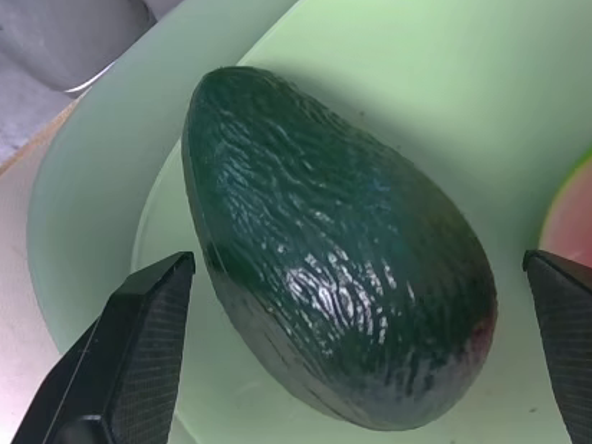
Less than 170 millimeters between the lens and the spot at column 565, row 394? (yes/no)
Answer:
yes
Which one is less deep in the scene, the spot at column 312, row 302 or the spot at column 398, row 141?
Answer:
the spot at column 312, row 302
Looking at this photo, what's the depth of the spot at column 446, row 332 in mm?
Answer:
around 111 millimeters
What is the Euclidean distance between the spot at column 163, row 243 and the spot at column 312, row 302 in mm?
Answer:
around 62 millimeters
